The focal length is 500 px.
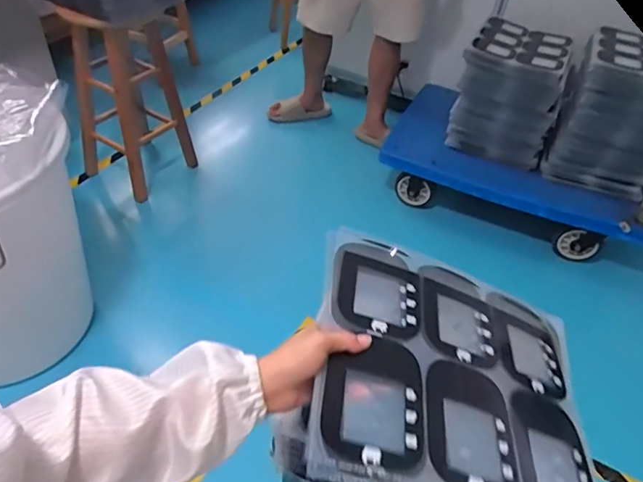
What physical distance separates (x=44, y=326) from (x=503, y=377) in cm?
125.5

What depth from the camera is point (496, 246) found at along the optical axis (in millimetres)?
1736

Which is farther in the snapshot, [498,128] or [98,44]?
[98,44]

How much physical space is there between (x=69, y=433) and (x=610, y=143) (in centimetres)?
154.3

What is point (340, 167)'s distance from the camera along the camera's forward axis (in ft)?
6.55

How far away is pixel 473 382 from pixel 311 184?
5.027 feet

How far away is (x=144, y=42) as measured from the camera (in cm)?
229.4

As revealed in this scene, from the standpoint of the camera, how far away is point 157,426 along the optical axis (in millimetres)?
399

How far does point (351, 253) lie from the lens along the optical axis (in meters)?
0.57

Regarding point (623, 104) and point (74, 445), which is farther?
point (623, 104)

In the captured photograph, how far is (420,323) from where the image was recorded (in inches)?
21.15

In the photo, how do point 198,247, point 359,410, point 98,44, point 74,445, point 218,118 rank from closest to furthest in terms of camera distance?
point 74,445 → point 359,410 → point 198,247 → point 98,44 → point 218,118

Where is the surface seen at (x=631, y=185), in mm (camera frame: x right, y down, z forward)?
(923, -164, 1466)

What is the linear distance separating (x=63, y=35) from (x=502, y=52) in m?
1.94

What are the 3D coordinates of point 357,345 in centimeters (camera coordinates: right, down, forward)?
(3.4, 10.0, 47.9)

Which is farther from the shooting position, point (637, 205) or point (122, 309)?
point (122, 309)

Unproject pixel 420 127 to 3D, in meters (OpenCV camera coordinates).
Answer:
(0.351, -0.400, 1.742)

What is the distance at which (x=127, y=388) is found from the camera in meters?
0.41

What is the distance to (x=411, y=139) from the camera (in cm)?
172.4

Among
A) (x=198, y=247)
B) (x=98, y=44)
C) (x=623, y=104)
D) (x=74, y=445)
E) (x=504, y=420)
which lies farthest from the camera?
(x=98, y=44)

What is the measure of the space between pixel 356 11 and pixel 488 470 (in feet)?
5.66

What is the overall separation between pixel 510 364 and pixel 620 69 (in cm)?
112.9

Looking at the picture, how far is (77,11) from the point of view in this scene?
1.35 meters
